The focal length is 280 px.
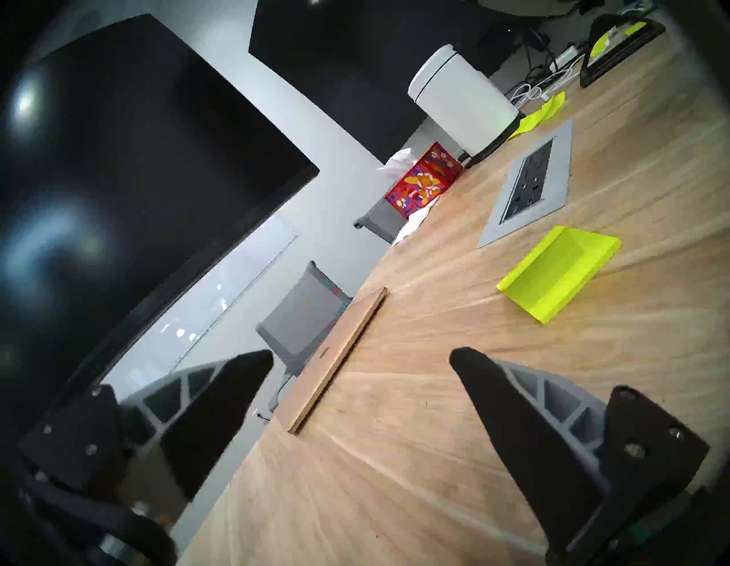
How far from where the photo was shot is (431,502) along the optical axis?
0.148 m

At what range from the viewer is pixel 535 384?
2.96 inches

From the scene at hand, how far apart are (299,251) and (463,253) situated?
2.298m

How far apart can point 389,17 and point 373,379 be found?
1.206 metres

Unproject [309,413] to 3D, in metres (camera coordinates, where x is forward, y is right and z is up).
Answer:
(0.416, -0.083, -0.205)

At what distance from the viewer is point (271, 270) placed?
2.411 m

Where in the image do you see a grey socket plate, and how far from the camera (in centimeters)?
(526, 188), 34.5 centimeters

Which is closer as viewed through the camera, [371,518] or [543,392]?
[543,392]

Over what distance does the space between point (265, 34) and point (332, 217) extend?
5.574 feet

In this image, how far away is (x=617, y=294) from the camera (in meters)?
0.140

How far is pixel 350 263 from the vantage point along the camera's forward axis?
8.924 feet

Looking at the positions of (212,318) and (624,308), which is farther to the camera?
(212,318)

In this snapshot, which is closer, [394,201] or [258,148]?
[258,148]

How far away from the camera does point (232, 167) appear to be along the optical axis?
0.278 m

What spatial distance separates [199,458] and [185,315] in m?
2.446

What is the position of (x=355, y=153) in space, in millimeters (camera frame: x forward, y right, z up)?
(2949, -84, 1389)

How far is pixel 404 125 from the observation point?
1.178 metres

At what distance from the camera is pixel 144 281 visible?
19.8 centimetres
